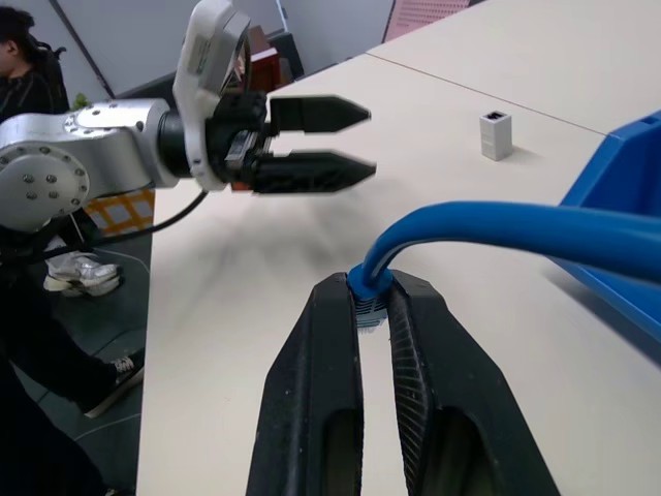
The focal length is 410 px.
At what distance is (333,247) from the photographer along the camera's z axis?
0.315 m

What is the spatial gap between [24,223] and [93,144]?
3.06 inches

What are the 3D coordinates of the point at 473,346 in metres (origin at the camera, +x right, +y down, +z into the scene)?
(0.025, 0.016, 0.069)

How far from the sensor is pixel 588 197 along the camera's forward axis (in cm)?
19.1

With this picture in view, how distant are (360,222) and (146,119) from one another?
0.171 meters

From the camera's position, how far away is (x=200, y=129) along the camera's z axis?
24.2 centimetres

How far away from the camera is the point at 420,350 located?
67 mm

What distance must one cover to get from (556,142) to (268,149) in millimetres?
233

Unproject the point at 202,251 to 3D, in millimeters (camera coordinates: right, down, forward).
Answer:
(-109, 1, 363)

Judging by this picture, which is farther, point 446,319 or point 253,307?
point 253,307

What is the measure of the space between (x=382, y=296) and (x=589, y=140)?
313 millimetres

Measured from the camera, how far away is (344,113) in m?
0.291

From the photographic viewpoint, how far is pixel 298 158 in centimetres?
24.4

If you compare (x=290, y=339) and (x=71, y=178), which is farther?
(x=71, y=178)

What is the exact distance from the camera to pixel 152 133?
26.3 centimetres

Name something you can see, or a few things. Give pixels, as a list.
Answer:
- blue cable [496, 222]
- person [21, 52]

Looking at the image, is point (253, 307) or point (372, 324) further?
point (253, 307)

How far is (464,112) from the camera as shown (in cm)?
41.0
